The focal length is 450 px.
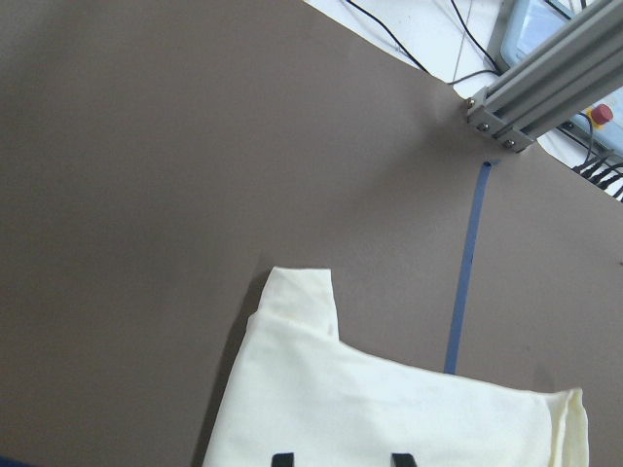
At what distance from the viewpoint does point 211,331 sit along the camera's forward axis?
27.6 cm

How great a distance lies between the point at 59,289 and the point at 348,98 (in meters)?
0.26

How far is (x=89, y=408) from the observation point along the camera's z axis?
237mm

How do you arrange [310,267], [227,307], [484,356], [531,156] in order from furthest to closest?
[531,156], [484,356], [310,267], [227,307]

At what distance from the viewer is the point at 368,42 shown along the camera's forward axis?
418mm

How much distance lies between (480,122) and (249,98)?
0.726ft

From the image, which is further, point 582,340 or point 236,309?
point 582,340

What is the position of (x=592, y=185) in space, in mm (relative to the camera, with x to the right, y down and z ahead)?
(300, -55, 484)

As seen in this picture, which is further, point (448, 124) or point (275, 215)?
point (448, 124)

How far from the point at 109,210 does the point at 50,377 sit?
9.9cm

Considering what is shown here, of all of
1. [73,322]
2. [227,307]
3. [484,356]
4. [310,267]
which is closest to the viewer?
[73,322]

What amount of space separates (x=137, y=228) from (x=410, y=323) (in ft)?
0.66

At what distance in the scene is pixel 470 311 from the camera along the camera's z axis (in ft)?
1.19

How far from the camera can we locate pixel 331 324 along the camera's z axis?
0.30 m

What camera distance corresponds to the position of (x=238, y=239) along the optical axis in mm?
302

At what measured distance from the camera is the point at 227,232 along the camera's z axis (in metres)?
0.30

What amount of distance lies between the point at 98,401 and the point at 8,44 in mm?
227

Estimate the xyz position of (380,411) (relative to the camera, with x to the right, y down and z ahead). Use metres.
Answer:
(0.045, 0.115, 0.299)

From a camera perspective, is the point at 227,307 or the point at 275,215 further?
the point at 275,215

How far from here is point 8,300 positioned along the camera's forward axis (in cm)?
23.9

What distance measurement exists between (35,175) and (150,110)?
0.275 feet

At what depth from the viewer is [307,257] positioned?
31.9cm

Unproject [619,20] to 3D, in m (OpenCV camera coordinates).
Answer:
(0.214, -0.150, 0.312)
